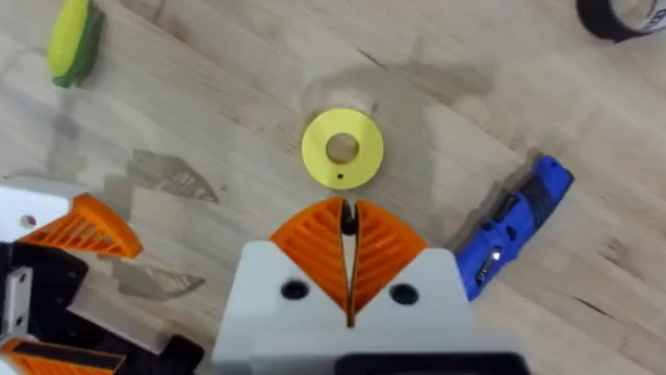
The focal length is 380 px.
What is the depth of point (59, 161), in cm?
42.6
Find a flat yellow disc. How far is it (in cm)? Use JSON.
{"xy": [341, 148], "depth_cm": 42.5}
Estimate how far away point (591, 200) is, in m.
0.447
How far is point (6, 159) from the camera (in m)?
0.424
